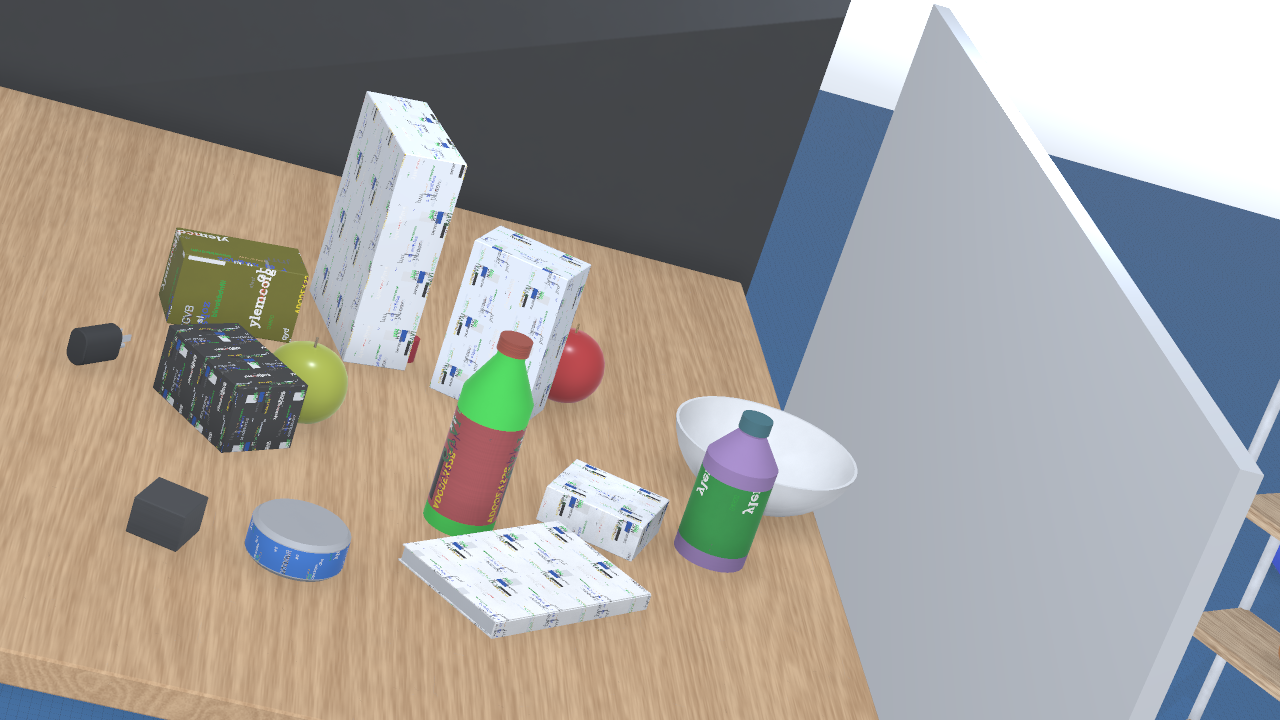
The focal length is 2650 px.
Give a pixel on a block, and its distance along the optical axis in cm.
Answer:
[167,514], 216.7 cm

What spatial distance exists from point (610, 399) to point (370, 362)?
26.7cm

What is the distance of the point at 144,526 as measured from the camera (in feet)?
7.139

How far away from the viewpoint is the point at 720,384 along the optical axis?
2.885 metres

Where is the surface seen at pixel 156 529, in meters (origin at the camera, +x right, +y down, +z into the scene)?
(-0.397, 0.139, 2.174)

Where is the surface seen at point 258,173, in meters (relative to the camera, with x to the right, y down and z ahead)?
(-0.437, -0.213, 3.031)

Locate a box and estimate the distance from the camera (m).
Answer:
(603,509), 2.418 m

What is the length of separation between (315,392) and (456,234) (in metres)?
0.651

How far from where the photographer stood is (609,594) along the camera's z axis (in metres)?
2.315

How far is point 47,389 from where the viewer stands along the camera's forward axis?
7.783 feet

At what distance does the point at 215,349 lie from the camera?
2399 mm

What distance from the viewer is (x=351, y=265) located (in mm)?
2646

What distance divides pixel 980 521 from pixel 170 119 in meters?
1.114

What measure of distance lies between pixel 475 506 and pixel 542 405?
330 mm

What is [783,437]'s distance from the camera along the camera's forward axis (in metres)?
2.704

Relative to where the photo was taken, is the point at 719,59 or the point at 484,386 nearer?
the point at 484,386

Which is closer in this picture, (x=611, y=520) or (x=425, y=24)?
(x=611, y=520)

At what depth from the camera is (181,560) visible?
216.8cm

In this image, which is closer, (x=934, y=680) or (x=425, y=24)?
(x=934, y=680)
